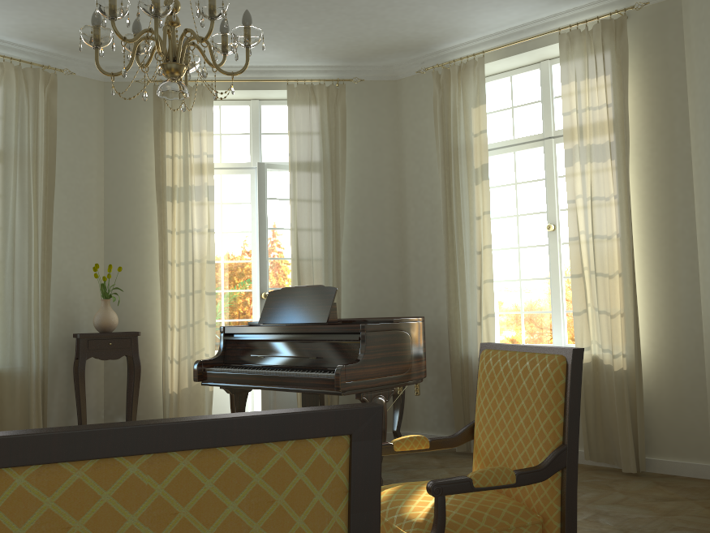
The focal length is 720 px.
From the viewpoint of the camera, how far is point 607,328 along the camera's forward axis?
17.6ft

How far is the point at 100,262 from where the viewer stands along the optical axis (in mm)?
6729

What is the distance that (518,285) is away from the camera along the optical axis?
6.42 m

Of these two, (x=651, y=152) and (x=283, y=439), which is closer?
(x=283, y=439)

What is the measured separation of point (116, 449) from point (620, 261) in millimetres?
4897

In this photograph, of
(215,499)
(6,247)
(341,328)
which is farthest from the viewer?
(6,247)

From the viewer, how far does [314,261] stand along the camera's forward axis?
22.0ft

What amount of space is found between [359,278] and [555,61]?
2.64m

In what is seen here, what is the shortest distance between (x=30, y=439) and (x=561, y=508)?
1.95 m

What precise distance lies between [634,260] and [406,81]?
2.83 meters

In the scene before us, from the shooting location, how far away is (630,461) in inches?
204

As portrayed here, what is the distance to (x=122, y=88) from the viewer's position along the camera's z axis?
6871 mm

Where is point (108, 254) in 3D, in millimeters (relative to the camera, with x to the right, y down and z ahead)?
(-2303, -115, 6763)

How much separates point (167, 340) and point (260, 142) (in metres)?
2.15

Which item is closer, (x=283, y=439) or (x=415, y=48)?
(x=283, y=439)

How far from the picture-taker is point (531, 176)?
6363 millimetres

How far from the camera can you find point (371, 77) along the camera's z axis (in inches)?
275

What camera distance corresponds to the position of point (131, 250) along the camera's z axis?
22.2 feet

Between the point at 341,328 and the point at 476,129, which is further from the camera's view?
the point at 476,129

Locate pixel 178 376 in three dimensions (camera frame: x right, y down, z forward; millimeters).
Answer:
(-1579, 982, 6501)

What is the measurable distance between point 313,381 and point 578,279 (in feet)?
7.47

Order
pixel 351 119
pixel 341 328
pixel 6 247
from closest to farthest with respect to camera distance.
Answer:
pixel 341 328
pixel 6 247
pixel 351 119

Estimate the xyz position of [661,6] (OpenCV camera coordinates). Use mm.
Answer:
(2297, -1951, 5323)
